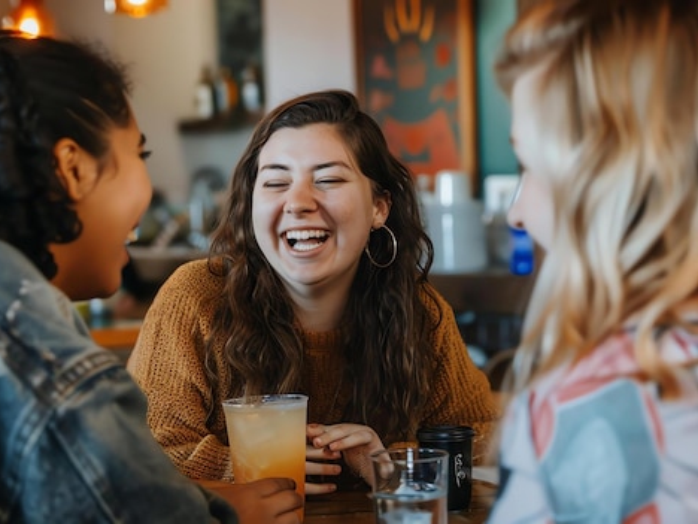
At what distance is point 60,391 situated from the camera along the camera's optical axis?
110cm

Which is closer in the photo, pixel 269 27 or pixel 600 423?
pixel 600 423

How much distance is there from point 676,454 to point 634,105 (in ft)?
1.03

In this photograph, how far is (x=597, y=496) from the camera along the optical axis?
1.03 meters

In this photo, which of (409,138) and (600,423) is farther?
(409,138)

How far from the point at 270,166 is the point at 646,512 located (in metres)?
1.29

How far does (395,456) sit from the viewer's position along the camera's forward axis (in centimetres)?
147

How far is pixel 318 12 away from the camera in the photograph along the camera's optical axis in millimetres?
5448

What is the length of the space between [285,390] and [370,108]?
3.10 m

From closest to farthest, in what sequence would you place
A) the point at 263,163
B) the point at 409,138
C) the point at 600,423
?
the point at 600,423 < the point at 263,163 < the point at 409,138

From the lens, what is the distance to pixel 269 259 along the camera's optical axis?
2193 millimetres

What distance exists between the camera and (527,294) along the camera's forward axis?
13.0ft

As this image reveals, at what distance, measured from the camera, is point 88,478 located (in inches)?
43.4

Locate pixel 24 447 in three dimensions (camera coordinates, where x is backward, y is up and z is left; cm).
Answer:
(-109, -17, 30)

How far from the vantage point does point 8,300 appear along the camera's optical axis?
112 cm

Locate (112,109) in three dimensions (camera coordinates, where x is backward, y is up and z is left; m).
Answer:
(-1.39, 0.18, 0.28)

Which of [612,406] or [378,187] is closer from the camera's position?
[612,406]

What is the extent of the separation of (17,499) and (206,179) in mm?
5710

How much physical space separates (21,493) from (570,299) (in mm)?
541

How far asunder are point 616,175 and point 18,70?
2.11ft

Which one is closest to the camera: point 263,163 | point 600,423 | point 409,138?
point 600,423

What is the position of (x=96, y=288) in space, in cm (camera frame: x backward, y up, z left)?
(-143, -3, 31)

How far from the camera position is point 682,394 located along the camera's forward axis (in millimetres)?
1027
